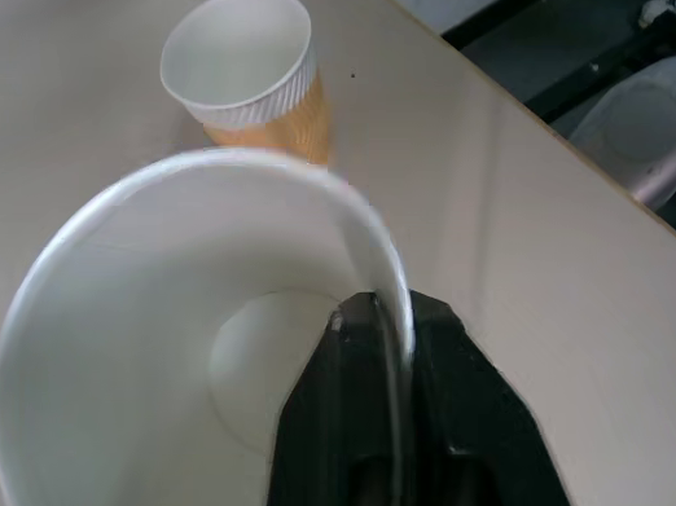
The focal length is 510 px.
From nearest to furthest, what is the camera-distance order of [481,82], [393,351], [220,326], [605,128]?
1. [393,351]
2. [220,326]
3. [481,82]
4. [605,128]

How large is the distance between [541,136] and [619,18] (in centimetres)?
101.8

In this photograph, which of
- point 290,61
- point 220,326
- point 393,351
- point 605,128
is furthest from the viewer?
point 605,128

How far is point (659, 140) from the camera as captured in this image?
39.8 centimetres

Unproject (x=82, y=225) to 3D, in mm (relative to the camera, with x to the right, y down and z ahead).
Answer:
(-43, -5, 85)

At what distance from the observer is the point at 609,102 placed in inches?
16.39

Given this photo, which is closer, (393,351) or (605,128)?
(393,351)

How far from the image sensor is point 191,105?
222 mm

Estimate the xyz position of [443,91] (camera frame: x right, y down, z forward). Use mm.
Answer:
(60, -92, 294)

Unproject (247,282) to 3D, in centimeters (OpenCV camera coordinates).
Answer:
(-2.5, 0.8, 14.1)

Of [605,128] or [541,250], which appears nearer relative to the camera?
[541,250]

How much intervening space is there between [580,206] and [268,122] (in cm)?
15.5

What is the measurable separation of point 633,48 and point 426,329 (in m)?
1.092

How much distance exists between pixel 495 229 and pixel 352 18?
17.2 centimetres

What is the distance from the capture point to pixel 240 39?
0.244 m

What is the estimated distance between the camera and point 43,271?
0.276ft

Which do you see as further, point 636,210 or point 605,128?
point 605,128

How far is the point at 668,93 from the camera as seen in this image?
38.5 centimetres

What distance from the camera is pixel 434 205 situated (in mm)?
268

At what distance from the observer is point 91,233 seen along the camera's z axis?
87 mm

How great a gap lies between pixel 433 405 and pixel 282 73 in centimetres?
20.6

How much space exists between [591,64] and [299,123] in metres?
0.876

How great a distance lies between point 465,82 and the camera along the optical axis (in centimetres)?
29.4
